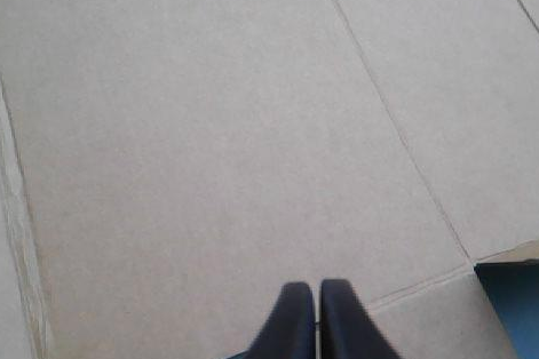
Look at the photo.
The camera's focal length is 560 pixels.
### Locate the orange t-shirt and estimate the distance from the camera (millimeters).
There isn't an orange t-shirt in this view.

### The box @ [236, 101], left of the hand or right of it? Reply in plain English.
Easy: left.

